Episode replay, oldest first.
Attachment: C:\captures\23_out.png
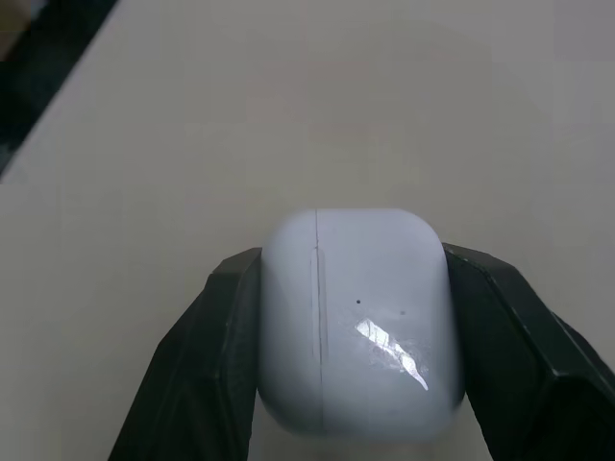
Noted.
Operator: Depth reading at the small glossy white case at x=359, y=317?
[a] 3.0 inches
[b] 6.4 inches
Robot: [a]
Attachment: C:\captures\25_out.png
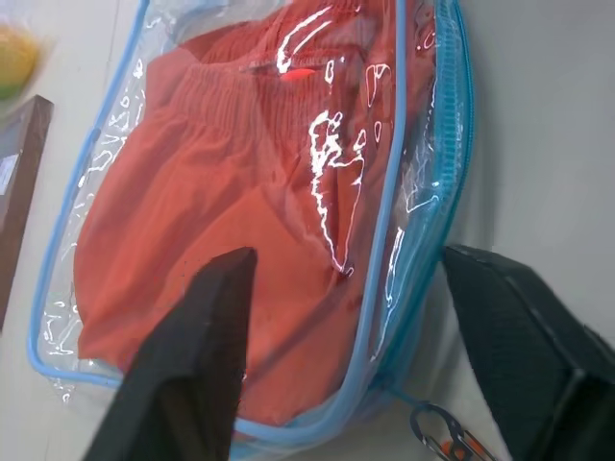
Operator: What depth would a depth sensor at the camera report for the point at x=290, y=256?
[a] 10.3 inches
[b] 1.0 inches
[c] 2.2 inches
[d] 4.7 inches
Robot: [d]
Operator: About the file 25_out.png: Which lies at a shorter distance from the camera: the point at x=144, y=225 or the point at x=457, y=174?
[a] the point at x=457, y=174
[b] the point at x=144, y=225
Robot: [a]
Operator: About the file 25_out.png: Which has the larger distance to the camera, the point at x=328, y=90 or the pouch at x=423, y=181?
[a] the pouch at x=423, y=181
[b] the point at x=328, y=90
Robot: [b]
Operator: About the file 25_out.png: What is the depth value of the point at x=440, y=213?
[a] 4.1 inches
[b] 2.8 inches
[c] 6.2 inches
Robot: [a]
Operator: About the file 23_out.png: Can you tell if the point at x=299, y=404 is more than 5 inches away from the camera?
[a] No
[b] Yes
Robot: [a]
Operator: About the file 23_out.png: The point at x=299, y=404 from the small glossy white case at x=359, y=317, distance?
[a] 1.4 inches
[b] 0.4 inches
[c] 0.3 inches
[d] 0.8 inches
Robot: [d]
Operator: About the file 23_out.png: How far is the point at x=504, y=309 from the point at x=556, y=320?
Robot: 0.3 inches
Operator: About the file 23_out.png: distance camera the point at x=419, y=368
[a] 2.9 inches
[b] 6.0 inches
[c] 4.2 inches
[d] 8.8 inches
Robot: [a]
